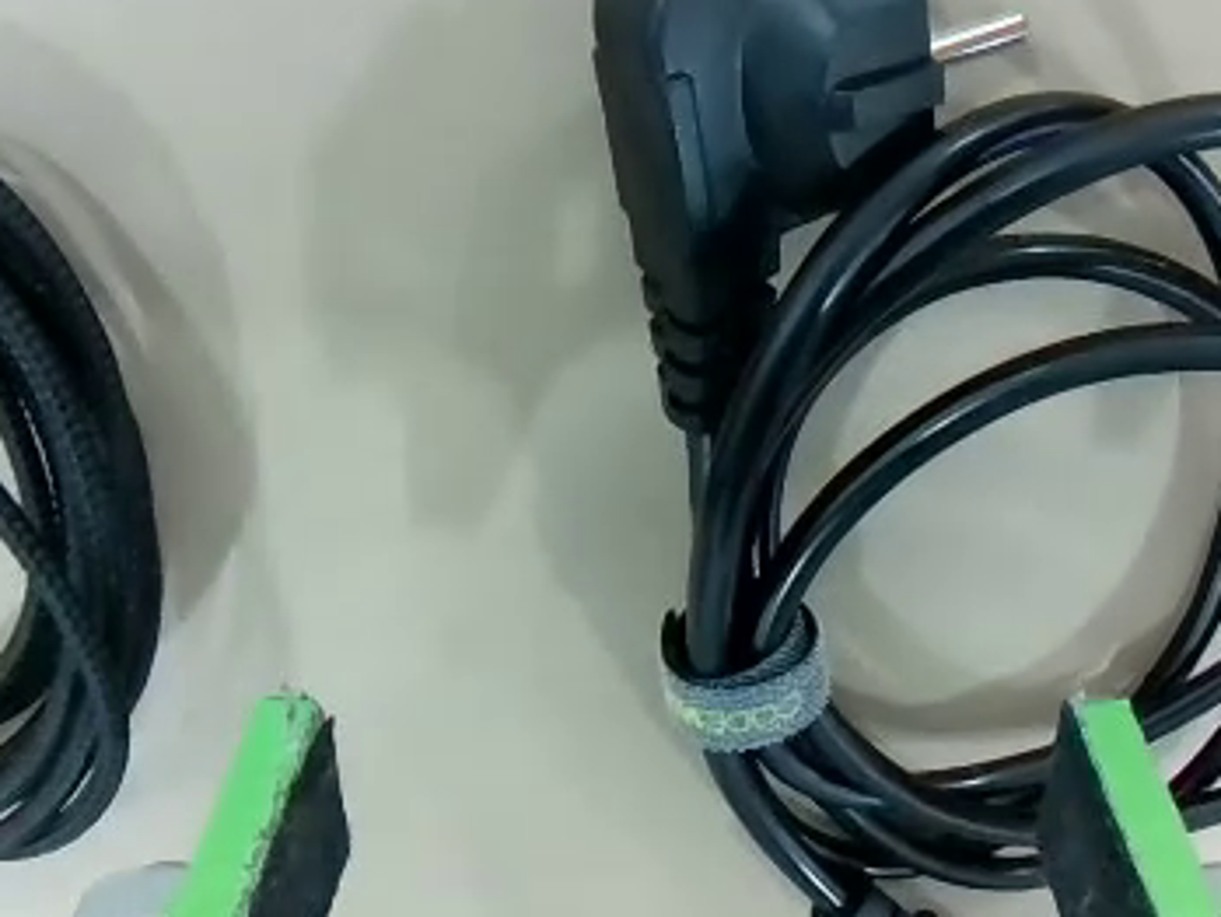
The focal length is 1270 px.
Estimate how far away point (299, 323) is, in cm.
16.4
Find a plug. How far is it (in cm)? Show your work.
Position in the image: (767, 61)
Edges: (594, 17), (832, 207)
Apparent size = sqrt((832 - 594)**2 + (207 - 17)**2) = 305 px
Real size ~ 3.3 cm
Depth = focal length * real size / apparent size = 1270 * 3.3 / 305 = 13.7 cm
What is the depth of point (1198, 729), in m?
0.204
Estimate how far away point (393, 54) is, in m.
0.154
